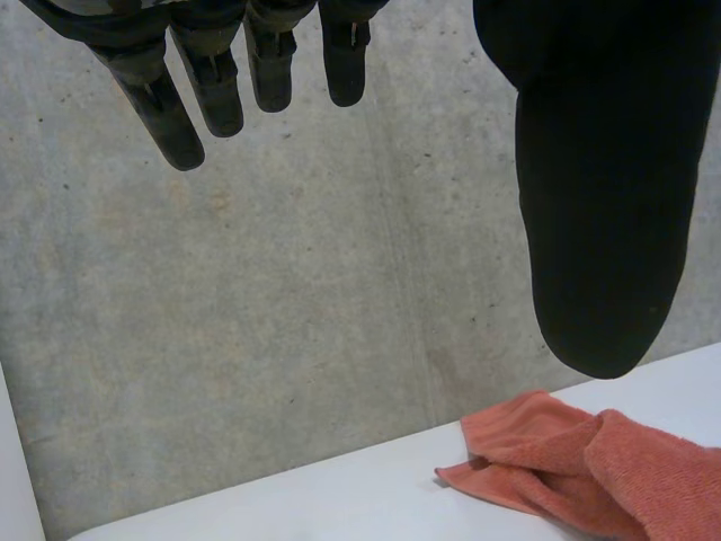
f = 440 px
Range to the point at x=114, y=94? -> 61.1 cm
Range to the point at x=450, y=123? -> 70.4 cm
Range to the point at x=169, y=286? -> 62.8 cm
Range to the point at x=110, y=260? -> 61.3 cm
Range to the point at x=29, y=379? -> 59.5 cm
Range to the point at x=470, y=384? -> 71.8 cm
